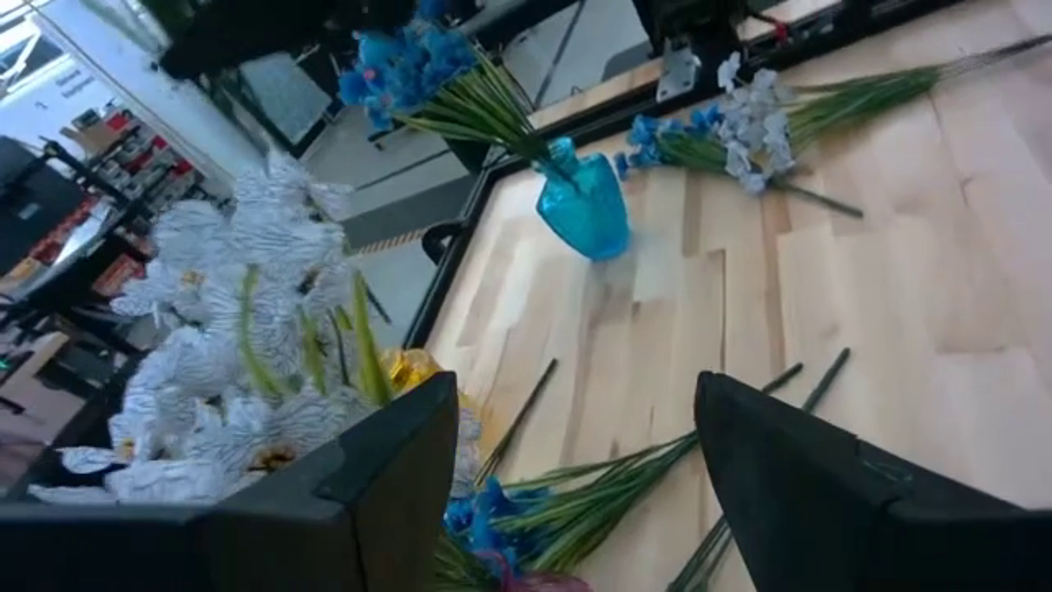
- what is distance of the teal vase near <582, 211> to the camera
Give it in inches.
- 21 in.
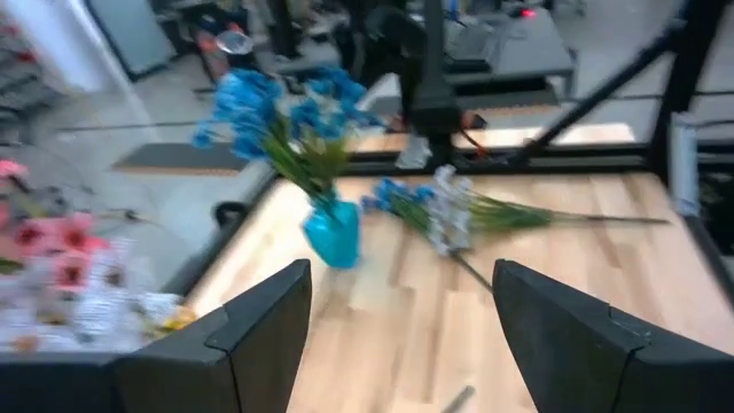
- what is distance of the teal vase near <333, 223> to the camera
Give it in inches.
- 21 in.
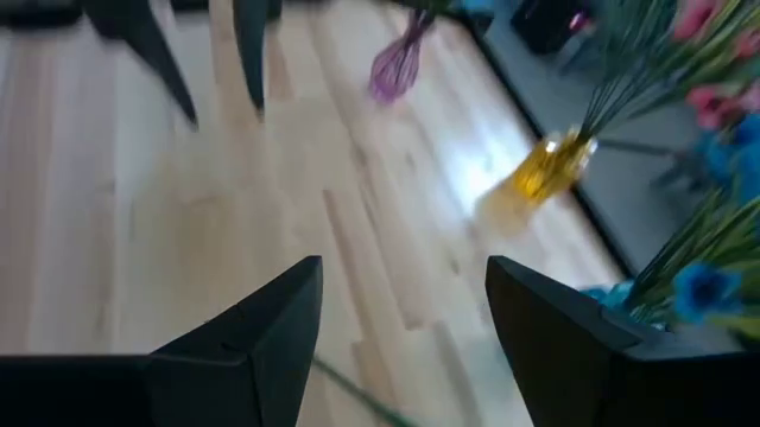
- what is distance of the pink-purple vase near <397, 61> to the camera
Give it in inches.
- 19 in.
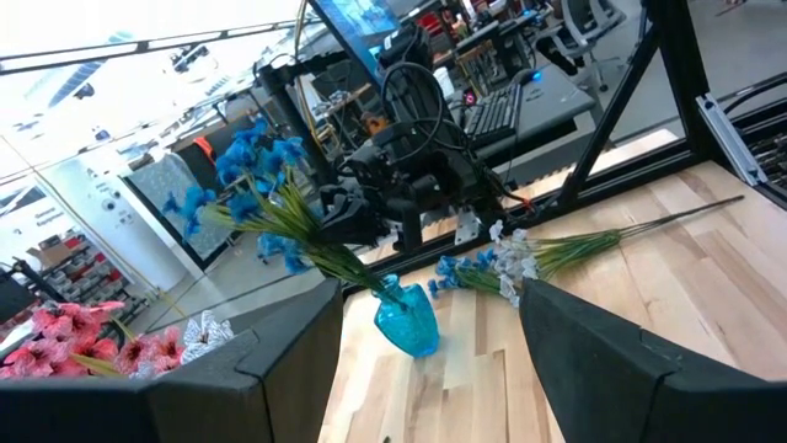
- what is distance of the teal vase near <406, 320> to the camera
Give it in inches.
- 23 in.
